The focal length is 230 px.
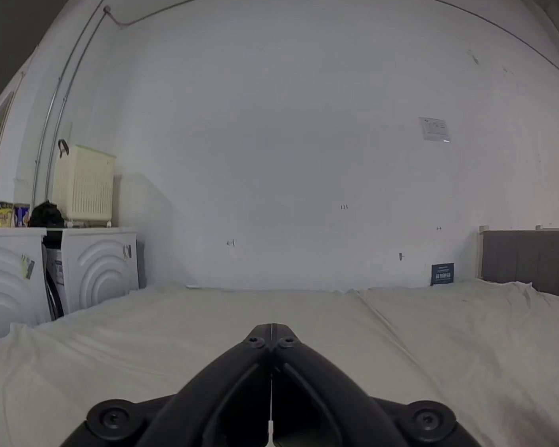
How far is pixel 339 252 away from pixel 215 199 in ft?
2.579

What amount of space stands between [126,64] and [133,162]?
112.3 centimetres

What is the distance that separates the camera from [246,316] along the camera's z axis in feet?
2.562

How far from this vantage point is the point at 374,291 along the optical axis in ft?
3.468

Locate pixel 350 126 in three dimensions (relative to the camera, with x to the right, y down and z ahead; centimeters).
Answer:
(42.6, -58.0, 123.3)

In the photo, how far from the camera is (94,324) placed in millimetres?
529

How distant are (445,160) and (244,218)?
132.3 centimetres

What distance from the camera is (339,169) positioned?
4.047ft

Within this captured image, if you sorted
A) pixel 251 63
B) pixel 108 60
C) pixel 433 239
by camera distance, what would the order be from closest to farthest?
pixel 433 239, pixel 251 63, pixel 108 60

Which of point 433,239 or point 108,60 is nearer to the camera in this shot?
point 433,239

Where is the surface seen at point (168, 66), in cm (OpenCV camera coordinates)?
(-87.8, -127.5, 139.0)

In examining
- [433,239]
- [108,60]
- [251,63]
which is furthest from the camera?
[108,60]

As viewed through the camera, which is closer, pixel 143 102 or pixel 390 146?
pixel 390 146

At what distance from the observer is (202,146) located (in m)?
1.325

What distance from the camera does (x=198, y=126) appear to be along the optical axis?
4.378 feet

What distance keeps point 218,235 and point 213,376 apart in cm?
127.7

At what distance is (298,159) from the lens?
1.260 metres

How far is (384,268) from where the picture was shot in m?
1.187

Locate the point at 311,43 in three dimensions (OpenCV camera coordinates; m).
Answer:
(0.243, -1.280, 1.273)

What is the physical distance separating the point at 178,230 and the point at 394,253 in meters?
1.311

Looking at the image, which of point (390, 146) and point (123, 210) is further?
point (123, 210)

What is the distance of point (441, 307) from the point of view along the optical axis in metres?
0.730

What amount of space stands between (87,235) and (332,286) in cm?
130.8
